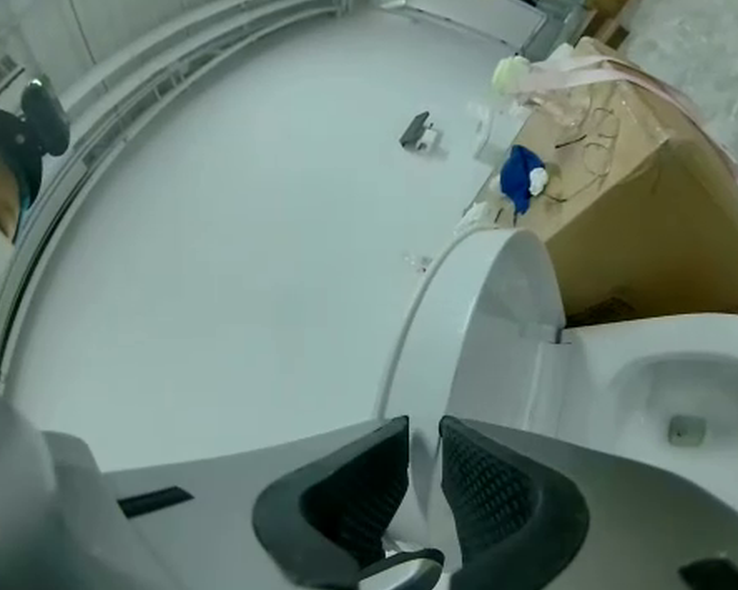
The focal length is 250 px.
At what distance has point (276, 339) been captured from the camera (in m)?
0.829

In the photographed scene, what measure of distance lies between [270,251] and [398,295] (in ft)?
1.643

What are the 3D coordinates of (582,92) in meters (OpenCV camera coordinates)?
(0.335, -0.353, 0.256)

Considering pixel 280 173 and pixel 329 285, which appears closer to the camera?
pixel 329 285

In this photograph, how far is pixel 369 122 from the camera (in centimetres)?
124.4

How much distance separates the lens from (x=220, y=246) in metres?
0.936

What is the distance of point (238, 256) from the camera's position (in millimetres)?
924

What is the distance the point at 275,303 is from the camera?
2.860 ft

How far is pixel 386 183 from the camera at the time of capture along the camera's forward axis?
1.087m

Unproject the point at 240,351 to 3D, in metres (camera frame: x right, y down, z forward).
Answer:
(-0.428, 0.181, 0.808)

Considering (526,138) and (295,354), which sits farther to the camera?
(295,354)

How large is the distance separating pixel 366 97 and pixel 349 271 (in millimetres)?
1201

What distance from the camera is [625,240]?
0.239 m

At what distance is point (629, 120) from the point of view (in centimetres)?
17.7

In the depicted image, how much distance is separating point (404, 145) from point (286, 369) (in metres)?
1.163

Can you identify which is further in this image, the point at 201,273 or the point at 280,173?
the point at 280,173

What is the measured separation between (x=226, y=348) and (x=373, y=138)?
1.150 metres
